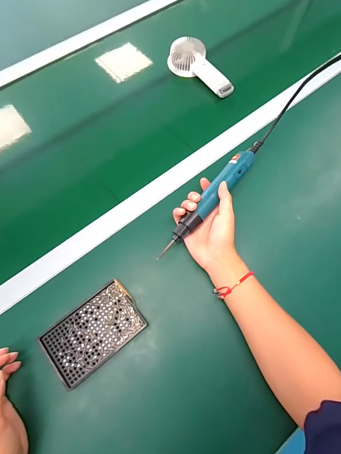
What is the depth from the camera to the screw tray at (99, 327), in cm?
40.6
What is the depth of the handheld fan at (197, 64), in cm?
58.1
